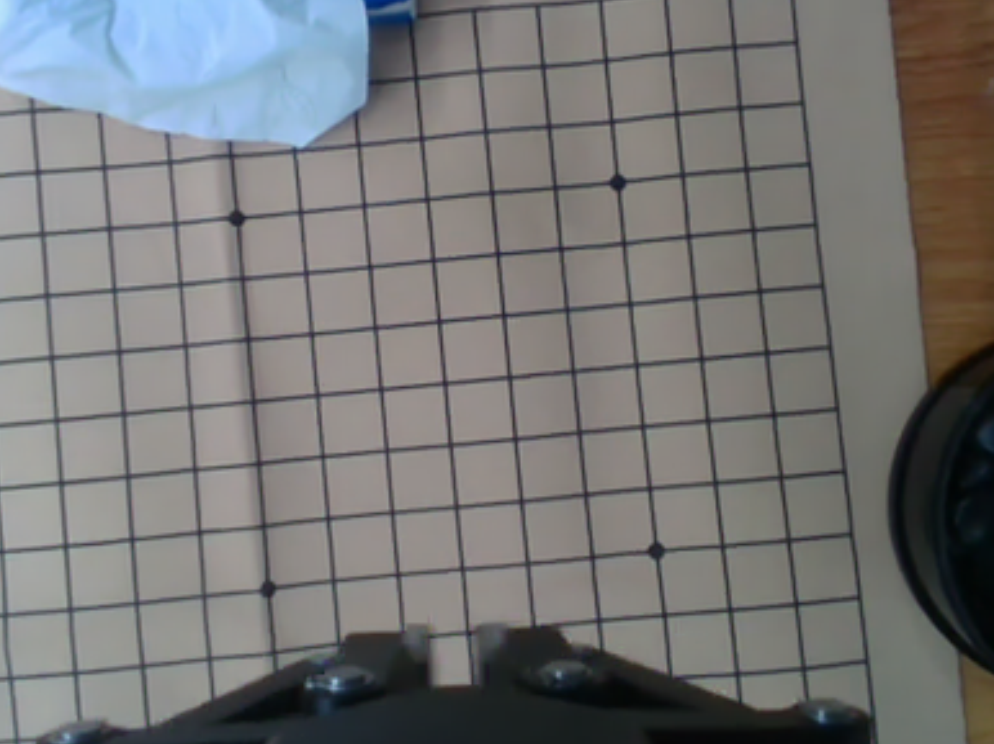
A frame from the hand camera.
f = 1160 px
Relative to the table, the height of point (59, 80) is 2.2 cm.
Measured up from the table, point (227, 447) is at 0.0 cm.
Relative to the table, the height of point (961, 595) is 4.2 cm.
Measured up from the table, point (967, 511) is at 4.2 cm.
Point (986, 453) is 4.3 cm above the table.
